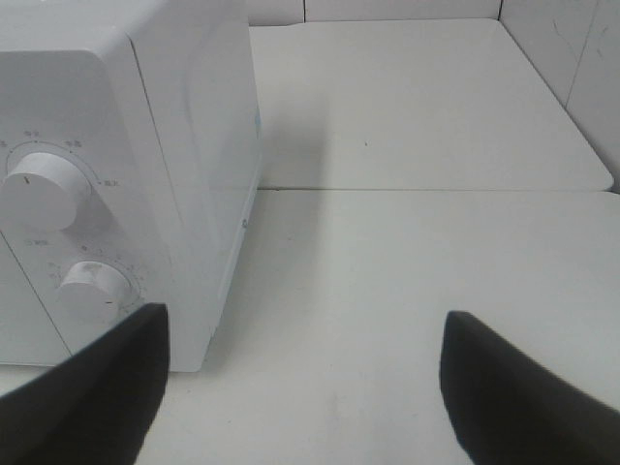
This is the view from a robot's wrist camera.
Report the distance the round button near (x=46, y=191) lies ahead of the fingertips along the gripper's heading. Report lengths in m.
Projected onto the approach axis, the distance from the fingertips to the round button near (x=46, y=191) comes to 0.130 meters.

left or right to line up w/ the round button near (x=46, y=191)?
To grasp the round button near (x=46, y=191), the jaws have to slide left.

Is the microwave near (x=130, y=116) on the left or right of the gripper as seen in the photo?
In this image, the microwave near (x=130, y=116) sits on the gripper's left.

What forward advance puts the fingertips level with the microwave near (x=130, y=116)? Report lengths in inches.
Measured along the approach axis, the fingertips are short of the microwave near (x=130, y=116) by 5.8 inches.

